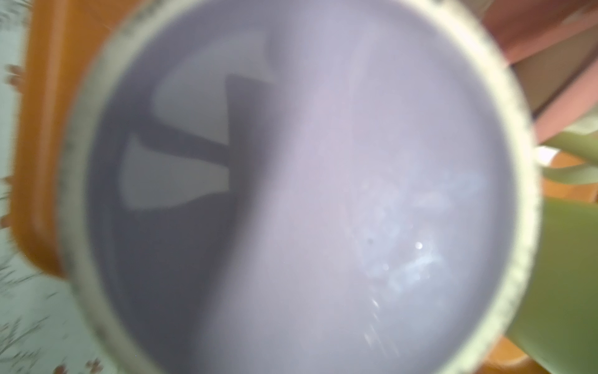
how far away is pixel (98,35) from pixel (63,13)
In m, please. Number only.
0.022
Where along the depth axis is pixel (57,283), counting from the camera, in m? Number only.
0.152
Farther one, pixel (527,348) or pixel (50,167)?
pixel (50,167)
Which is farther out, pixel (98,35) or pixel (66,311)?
pixel (66,311)
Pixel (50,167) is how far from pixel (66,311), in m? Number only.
0.099
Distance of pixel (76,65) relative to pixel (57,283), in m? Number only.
0.143
